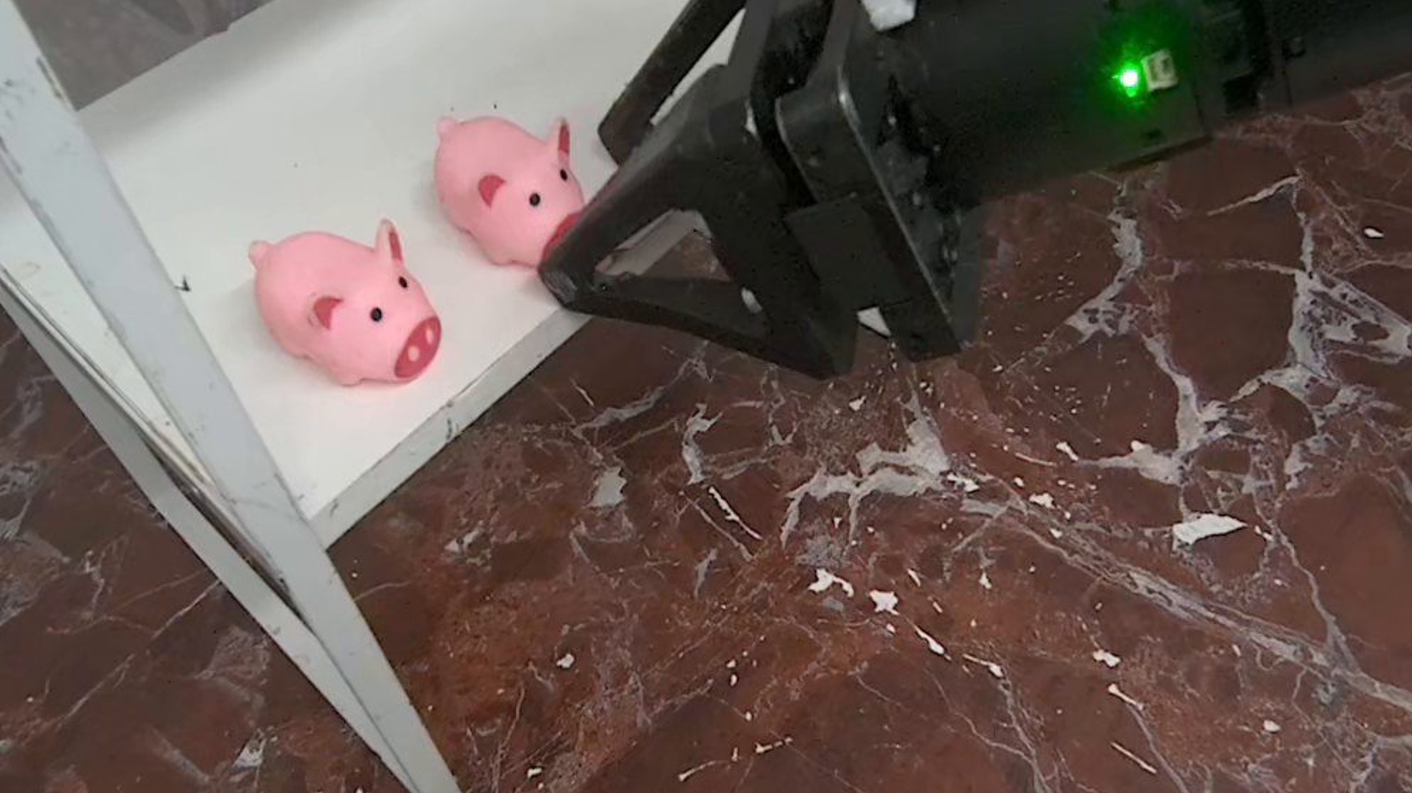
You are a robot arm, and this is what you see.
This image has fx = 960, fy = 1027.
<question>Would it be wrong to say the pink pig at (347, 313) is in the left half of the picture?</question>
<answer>no</answer>
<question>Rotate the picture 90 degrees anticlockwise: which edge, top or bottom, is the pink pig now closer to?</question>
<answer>bottom</answer>
